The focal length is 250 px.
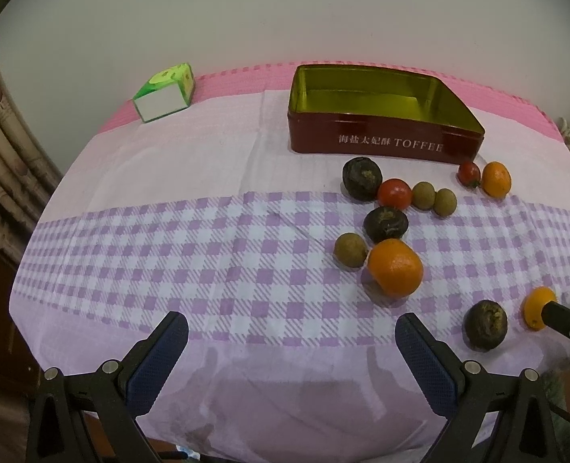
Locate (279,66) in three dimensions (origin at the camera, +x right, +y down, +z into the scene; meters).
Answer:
(-0.013, -0.349, 0.440)

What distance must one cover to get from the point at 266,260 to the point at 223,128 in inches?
8.56

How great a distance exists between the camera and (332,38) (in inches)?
15.61

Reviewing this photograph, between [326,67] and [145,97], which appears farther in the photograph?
[145,97]

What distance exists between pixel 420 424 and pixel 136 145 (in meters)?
0.486

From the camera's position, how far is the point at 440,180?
0.223 m

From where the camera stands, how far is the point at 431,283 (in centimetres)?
16.6

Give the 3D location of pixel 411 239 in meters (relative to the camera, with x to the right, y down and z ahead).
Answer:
(0.107, 0.006, 0.190)

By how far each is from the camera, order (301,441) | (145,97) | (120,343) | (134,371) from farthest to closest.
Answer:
1. (145,97)
2. (120,343)
3. (301,441)
4. (134,371)

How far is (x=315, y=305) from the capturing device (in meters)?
0.169

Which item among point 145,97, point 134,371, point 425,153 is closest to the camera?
point 134,371

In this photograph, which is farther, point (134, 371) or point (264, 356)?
point (264, 356)

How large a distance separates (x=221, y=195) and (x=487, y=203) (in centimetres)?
28.5

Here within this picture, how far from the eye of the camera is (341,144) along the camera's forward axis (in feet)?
0.808

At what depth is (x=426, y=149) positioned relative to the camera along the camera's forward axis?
0.229 m

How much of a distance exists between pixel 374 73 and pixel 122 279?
0.418 m

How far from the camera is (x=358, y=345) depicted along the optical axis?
15.0 centimetres

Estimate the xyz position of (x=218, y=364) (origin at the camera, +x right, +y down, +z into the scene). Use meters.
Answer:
(-0.047, 0.093, 0.151)

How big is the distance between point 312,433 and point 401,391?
6.5 centimetres

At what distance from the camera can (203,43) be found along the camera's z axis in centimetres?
41.0

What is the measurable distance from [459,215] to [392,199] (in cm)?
8.0

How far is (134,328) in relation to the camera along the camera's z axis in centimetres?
17.1

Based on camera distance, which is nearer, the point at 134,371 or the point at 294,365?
the point at 134,371
